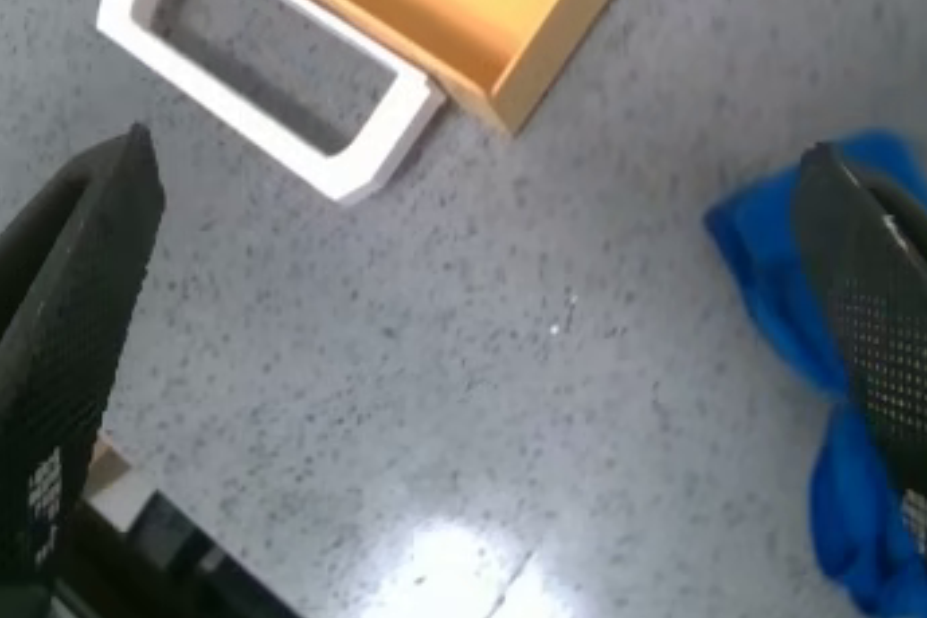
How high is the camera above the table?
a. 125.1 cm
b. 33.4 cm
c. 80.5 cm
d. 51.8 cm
b.
